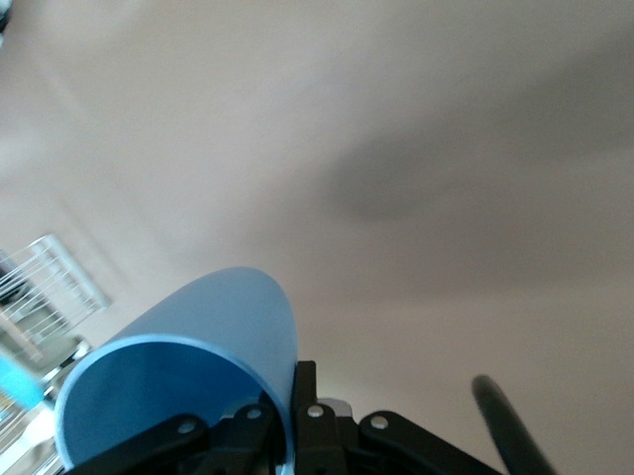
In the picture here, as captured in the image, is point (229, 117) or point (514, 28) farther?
point (229, 117)

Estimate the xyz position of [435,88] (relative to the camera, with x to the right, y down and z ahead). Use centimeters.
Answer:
(9.4, -12.2, 30.9)

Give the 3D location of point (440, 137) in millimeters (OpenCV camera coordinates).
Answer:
(104, -88, 329)

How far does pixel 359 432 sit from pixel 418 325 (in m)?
0.376

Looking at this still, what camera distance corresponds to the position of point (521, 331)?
0.398 m

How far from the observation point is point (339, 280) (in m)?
0.495

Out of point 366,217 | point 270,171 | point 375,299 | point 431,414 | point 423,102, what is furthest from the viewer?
point 431,414

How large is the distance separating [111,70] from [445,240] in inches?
18.32

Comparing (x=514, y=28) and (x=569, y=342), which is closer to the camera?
(x=514, y=28)

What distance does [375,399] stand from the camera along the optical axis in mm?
607

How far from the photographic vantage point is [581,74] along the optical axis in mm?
258

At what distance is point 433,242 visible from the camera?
393mm

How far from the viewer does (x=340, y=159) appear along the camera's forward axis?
15.48 inches

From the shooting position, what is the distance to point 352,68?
13.18 inches

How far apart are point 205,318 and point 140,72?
0.452 metres

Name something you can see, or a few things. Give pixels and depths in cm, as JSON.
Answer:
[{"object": "rack", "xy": [50, 287], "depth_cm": 108.6}, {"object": "cup", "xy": [188, 366], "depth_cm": 18.6}]

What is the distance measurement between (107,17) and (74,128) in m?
0.232

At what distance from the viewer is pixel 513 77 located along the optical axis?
27.8 centimetres
